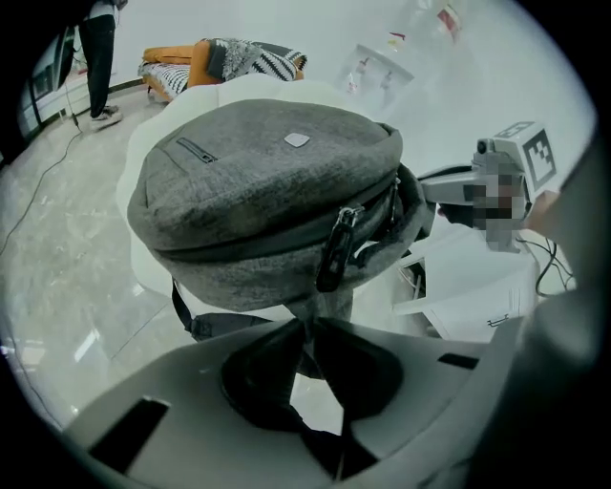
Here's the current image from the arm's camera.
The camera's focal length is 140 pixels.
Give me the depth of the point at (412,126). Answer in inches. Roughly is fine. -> ~20 inches
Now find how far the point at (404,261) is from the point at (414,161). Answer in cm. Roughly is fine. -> ~67 centimetres
